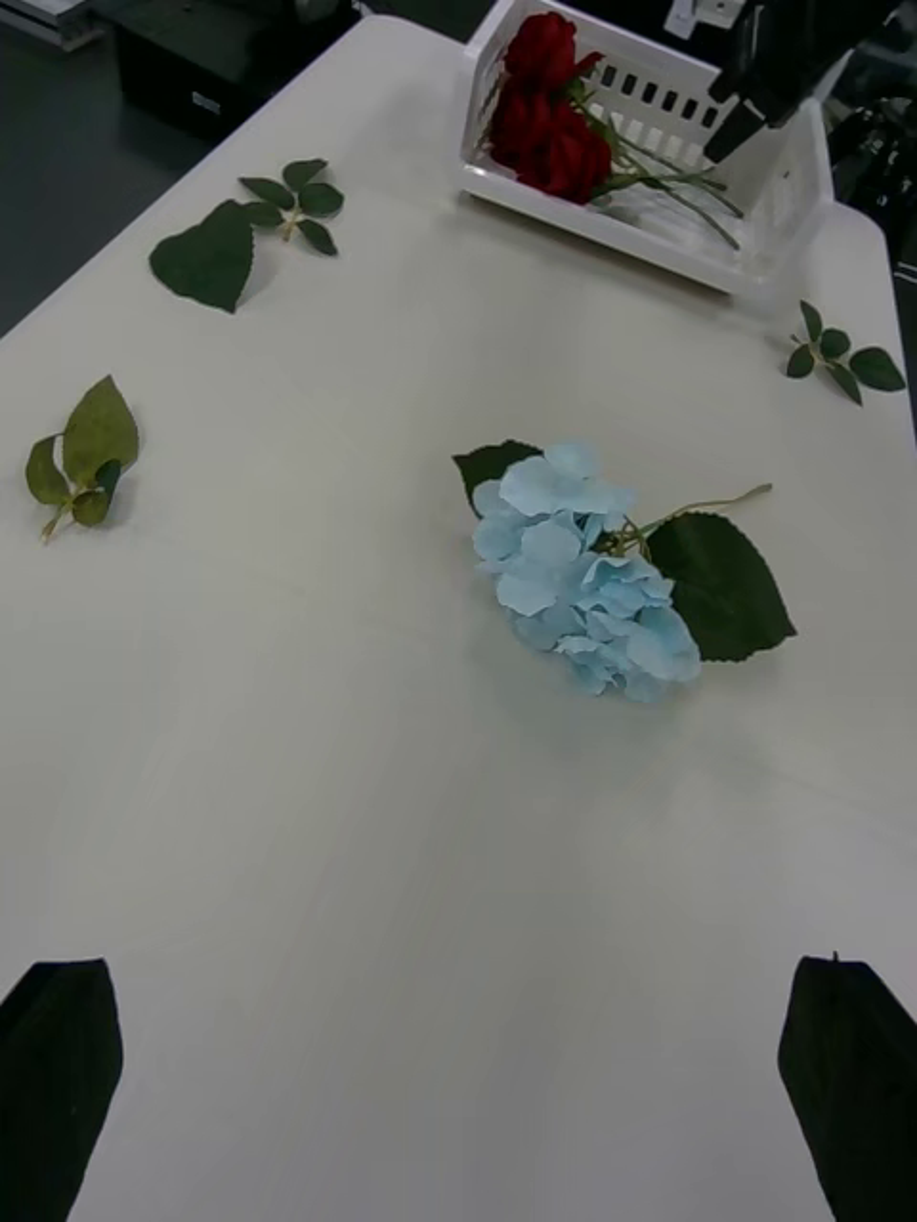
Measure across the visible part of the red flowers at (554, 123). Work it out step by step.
Physical size ≈ 14.6 cm
Edges: (540, 190), (574, 37)
Apparent size = √((574 − 540)² + (190 − 37)²) = 157 px
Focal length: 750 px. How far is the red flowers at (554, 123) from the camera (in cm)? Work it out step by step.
Distance from the camera = focal length × physical size ÷ apparent size = 750 × 14.6 ÷ 157 = 69.7 cm
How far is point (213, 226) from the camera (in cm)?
59.1
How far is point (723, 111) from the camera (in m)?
0.842
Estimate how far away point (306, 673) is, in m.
0.431
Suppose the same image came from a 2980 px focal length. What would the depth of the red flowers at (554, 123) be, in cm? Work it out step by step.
Distance from the camera = focal length × physical size ÷ apparent size = 2980 × 14.6 ÷ 157 = 277.1 cm
